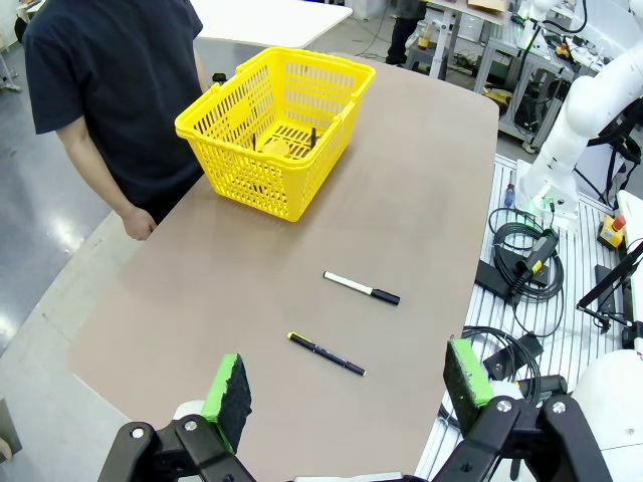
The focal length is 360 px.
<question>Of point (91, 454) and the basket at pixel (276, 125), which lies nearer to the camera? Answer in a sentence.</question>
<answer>The closer one is the basket at pixel (276, 125).</answer>
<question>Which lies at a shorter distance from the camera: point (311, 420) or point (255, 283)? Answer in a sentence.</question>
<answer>The nearer one is point (311, 420).</answer>
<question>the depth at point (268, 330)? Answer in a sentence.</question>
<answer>It's 56 cm away.</answer>
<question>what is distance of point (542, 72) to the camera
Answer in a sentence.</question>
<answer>Point (542, 72) sits about 221 cm away.</answer>
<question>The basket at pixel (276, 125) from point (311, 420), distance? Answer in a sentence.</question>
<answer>I'd say 66 cm.</answer>
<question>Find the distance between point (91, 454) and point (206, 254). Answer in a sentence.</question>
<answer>They're about 121 cm apart.</answer>
